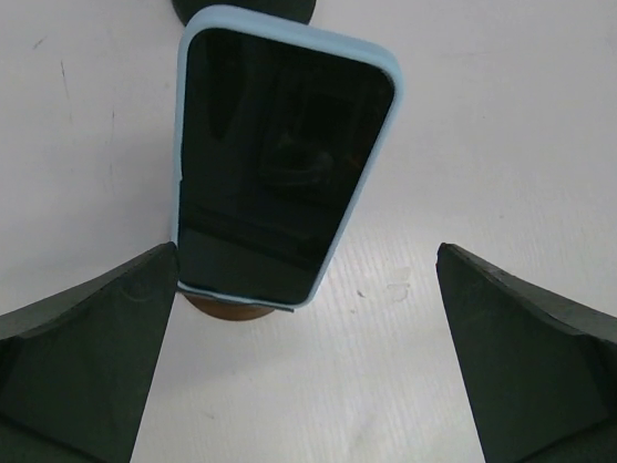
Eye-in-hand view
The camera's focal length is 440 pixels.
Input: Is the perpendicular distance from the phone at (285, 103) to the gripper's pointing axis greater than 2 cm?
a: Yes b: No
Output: a: Yes
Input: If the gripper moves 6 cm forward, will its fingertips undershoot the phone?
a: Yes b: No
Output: b: No
